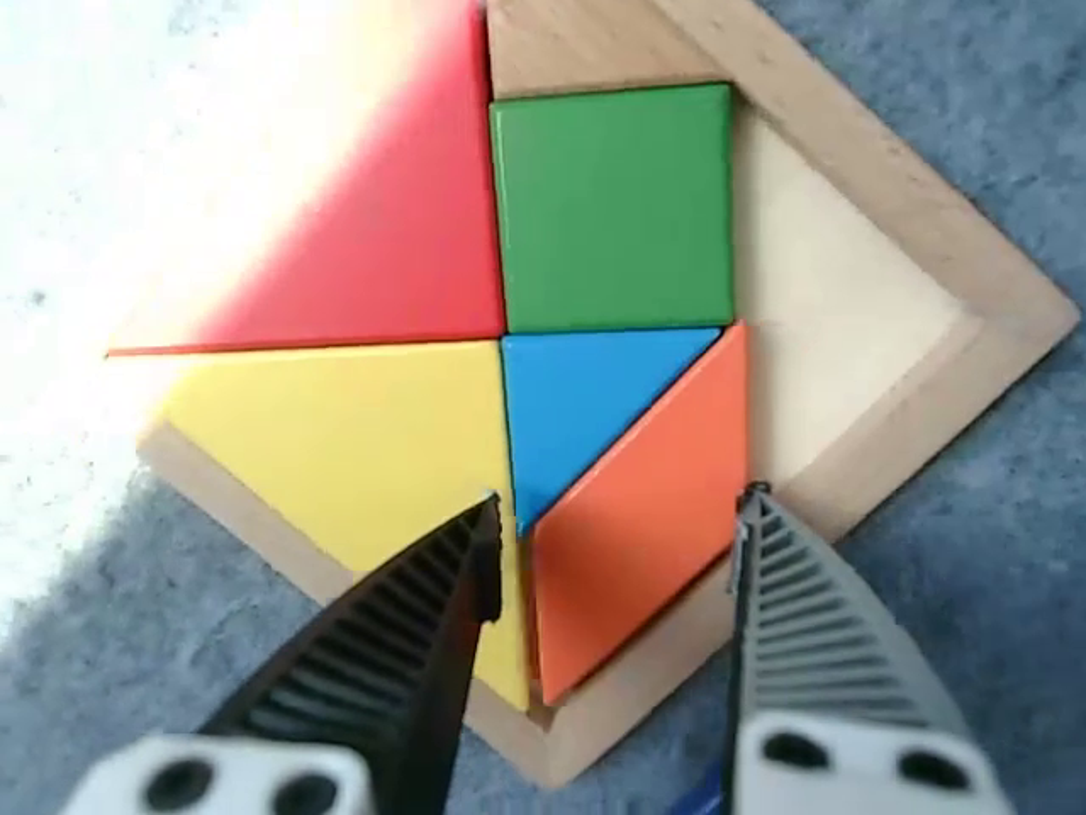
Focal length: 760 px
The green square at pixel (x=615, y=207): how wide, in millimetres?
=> Just about 35 mm.
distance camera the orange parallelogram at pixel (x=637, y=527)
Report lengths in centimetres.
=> Approximately 12.7 cm.
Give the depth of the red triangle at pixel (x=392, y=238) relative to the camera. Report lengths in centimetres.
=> Depth: 12.3 cm.
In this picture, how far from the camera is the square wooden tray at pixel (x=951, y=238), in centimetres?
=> 11.5 cm from the camera.
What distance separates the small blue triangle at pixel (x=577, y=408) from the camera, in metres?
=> 0.124 m from the camera.
